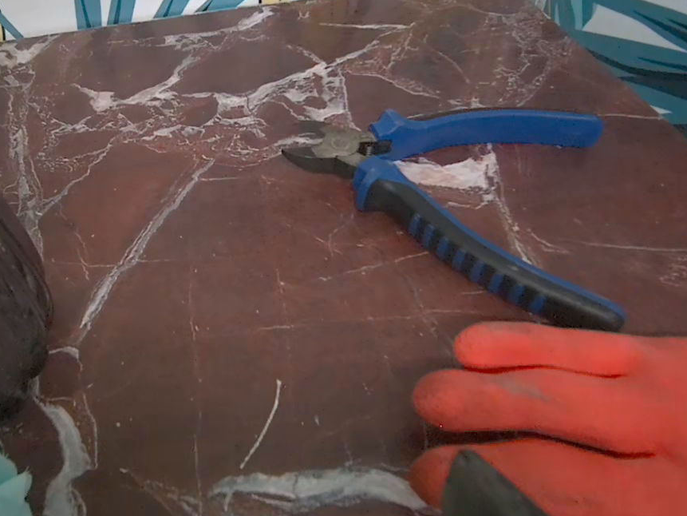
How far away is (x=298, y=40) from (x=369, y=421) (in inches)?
10.01

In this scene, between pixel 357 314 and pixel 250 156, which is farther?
pixel 250 156

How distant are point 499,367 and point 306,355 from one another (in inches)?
2.63

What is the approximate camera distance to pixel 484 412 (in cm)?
20.7

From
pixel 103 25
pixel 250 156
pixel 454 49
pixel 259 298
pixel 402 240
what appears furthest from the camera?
pixel 103 25

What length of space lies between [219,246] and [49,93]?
178mm

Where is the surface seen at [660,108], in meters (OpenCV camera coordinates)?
(0.192, -0.093, 0.413)

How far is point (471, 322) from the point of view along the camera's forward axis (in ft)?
0.821

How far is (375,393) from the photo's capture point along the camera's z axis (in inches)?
8.86

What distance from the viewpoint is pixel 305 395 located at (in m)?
0.220

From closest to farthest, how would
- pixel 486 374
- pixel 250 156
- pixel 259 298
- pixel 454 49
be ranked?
pixel 486 374 < pixel 259 298 < pixel 250 156 < pixel 454 49

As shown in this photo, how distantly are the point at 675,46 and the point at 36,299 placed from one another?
1.295 feet

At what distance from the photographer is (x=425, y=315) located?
0.250 metres

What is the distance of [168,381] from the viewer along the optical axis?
214mm

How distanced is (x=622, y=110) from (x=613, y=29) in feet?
0.389

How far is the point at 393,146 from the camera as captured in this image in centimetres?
29.5

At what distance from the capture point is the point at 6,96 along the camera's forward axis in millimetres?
313

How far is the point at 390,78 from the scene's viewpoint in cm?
35.3

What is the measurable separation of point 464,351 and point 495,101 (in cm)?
17.3

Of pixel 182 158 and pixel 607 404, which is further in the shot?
pixel 182 158

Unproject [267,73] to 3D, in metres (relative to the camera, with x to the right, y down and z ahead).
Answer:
(-0.048, -0.113, 0.349)

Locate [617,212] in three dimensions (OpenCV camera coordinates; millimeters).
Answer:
(118, -22, 297)
